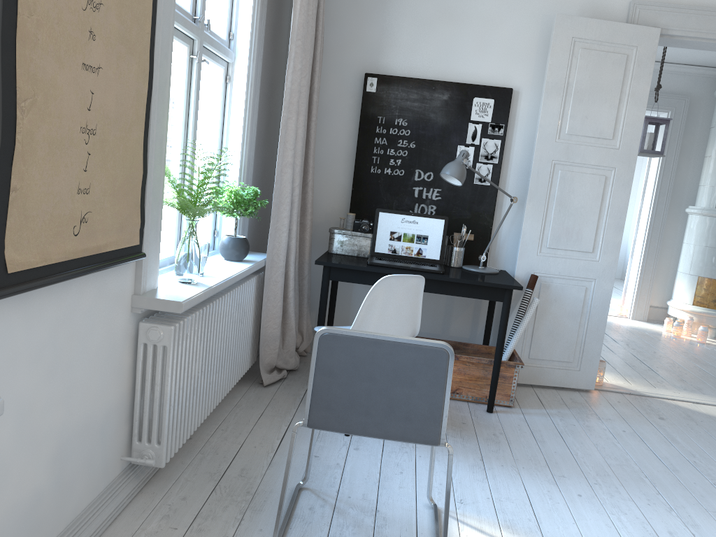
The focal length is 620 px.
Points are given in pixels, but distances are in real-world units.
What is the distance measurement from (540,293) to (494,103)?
1252 mm

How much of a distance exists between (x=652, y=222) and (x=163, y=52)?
6208 mm

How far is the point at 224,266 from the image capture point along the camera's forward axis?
299 cm

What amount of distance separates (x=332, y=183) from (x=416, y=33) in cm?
110

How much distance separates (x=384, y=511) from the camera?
2.38 metres

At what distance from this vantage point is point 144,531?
2.08m

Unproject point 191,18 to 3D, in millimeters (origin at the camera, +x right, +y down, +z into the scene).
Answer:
(-711, -1119, 2654)

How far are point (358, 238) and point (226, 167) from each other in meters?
0.95

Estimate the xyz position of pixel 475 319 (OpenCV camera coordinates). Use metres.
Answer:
(0.80, 0.27, 4.24)

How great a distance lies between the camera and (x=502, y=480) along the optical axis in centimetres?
275

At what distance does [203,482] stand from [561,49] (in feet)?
10.4

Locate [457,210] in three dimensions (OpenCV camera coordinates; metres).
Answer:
(0.65, -0.45, 4.07)

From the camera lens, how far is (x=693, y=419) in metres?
3.87

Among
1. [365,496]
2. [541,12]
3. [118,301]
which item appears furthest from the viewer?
[541,12]

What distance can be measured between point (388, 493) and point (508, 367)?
1415 millimetres

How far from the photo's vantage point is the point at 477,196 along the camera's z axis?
405 cm

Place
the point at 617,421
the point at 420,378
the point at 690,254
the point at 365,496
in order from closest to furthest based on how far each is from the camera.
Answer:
the point at 420,378
the point at 365,496
the point at 617,421
the point at 690,254

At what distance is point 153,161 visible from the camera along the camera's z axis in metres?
2.16

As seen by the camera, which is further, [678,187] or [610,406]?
[678,187]

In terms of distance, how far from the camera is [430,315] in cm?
426

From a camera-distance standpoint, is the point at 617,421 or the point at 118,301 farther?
the point at 617,421

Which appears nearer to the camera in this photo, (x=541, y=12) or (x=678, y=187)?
(x=541, y=12)

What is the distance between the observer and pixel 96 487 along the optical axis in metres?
2.08
